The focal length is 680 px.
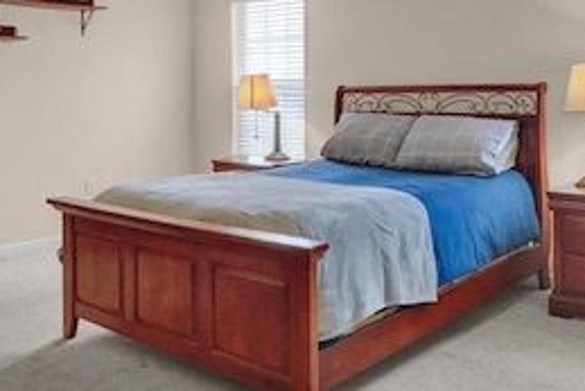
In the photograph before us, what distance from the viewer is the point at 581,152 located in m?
3.91

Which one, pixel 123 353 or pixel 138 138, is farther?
pixel 138 138

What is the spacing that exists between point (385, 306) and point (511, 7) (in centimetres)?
235

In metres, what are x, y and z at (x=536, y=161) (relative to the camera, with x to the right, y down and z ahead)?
(1.48, -0.21, 4.00)

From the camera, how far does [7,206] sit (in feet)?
17.3

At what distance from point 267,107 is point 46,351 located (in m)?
2.47

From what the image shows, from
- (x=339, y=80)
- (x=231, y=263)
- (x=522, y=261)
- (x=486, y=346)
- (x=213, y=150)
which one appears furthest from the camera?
(x=213, y=150)

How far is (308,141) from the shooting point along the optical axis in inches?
216

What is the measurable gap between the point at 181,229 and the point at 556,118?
8.07ft

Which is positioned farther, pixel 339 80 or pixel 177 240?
pixel 339 80

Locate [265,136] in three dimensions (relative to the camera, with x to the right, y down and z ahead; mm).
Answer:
(-220, -529, 5862)

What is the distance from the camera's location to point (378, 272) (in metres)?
2.75

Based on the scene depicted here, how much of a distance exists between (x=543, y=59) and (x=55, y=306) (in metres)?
3.22

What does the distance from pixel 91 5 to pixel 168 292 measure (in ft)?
10.6

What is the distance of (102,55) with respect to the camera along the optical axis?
5.68 meters

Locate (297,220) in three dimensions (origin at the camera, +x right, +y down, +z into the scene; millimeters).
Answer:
(25, 82, 2613)

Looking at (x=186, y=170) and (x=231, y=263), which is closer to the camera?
(x=231, y=263)

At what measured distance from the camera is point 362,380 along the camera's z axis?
9.60ft

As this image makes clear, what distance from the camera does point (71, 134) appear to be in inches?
220

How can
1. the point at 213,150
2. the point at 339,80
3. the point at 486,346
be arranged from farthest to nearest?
the point at 213,150, the point at 339,80, the point at 486,346

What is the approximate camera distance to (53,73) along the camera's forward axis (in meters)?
5.39

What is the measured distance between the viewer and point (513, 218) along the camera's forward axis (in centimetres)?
371

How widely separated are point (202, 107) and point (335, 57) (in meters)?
1.69
